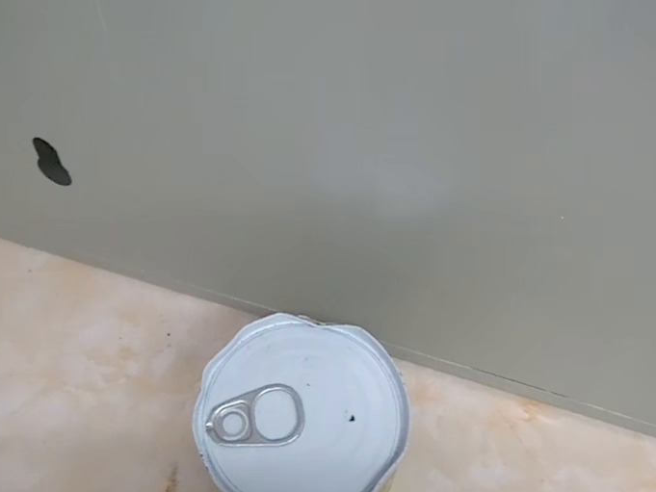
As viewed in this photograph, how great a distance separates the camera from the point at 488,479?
26.8 cm

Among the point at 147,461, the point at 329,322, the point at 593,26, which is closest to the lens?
the point at 593,26

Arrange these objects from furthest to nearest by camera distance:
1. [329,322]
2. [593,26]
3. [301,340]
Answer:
[329,322], [301,340], [593,26]

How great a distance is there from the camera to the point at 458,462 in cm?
27.2

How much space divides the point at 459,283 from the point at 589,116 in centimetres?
8.2

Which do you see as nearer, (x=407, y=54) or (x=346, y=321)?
(x=407, y=54)

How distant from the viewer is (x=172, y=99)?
8.81 inches

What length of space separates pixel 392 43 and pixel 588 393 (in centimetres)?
17.0

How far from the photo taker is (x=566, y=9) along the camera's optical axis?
0.532 ft

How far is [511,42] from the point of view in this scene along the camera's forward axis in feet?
0.567

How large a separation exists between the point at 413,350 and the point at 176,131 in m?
0.134

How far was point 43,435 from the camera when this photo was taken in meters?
0.271

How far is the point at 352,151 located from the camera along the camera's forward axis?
21.6 cm

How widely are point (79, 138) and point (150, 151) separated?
1.18 inches

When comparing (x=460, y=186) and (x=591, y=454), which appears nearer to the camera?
(x=460, y=186)

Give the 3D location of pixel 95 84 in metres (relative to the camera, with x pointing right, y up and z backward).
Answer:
(-0.079, 0.050, -0.230)

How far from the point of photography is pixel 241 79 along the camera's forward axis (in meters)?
0.208

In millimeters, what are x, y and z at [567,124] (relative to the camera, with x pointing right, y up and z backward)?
(67, 31, -184)

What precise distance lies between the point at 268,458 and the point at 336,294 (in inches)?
3.31

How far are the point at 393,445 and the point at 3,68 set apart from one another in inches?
7.25

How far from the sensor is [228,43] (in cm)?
20.1

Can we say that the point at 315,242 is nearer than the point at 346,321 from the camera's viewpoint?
Yes

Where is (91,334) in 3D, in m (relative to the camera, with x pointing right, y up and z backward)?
(-0.110, -0.040, -0.301)
